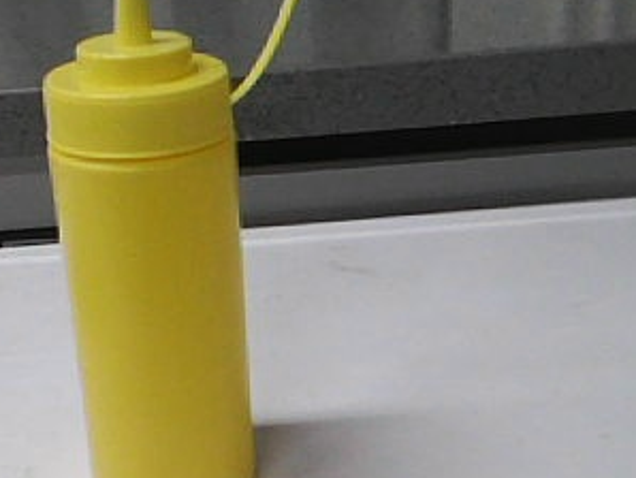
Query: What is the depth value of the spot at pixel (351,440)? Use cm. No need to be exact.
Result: Approximately 43cm
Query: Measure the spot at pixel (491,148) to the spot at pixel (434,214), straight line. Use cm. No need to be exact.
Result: Approximately 5cm
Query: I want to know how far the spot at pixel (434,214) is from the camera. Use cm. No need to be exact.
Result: Approximately 63cm
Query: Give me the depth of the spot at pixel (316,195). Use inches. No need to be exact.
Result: Approximately 24in
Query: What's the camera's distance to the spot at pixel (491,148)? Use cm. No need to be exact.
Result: Approximately 64cm
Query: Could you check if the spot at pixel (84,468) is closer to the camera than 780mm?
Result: Yes
